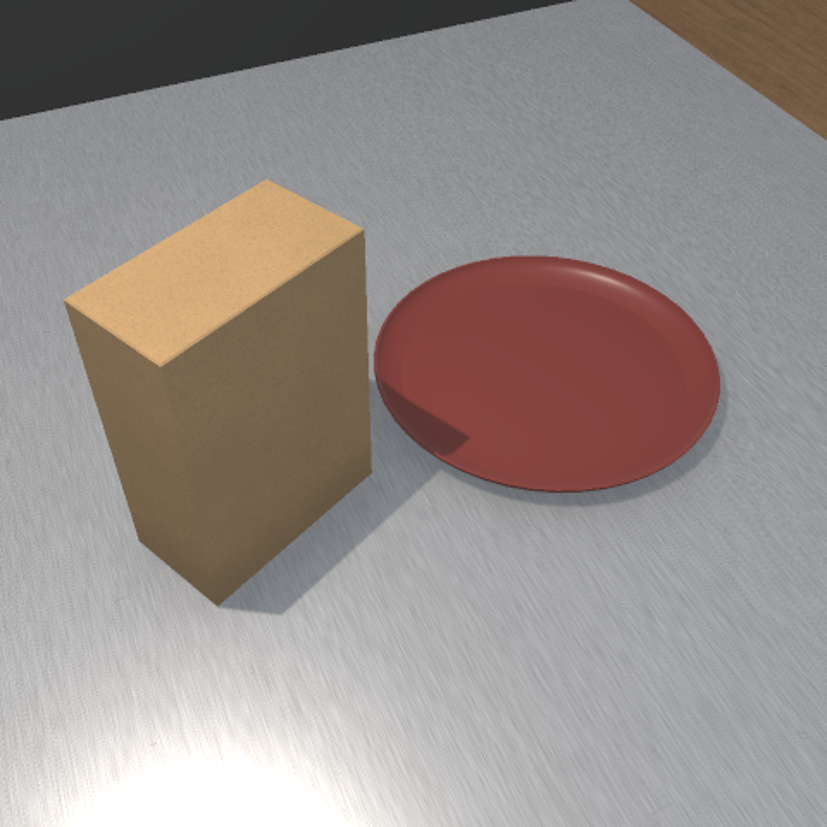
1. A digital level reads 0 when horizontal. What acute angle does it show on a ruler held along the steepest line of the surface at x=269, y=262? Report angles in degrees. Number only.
0
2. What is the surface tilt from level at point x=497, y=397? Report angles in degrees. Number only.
0
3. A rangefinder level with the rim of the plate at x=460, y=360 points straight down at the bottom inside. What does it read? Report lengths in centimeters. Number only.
1.1
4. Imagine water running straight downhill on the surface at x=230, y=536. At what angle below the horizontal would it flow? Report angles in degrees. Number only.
90
